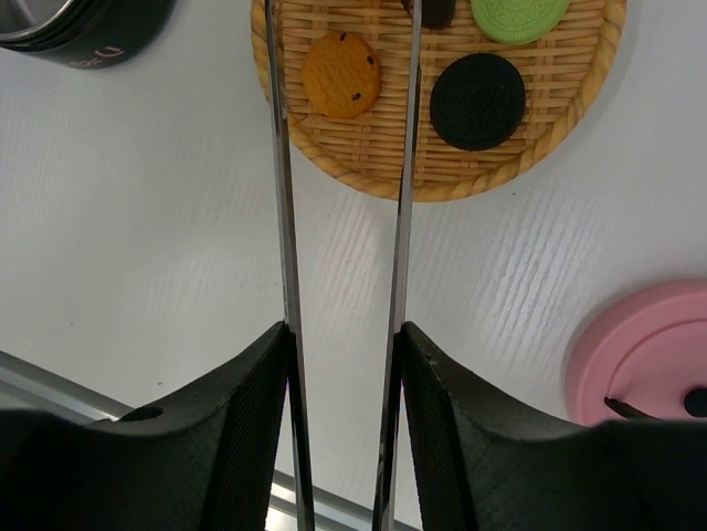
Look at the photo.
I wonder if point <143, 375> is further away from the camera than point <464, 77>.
Yep.
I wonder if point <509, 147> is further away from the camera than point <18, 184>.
Nope.
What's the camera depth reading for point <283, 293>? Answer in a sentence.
The depth of point <283, 293> is 26.7 cm.
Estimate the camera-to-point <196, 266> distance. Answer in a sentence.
The depth of point <196, 266> is 27.7 cm.
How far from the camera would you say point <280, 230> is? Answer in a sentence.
Point <280, 230> lies at roughly 26.0 cm from the camera.
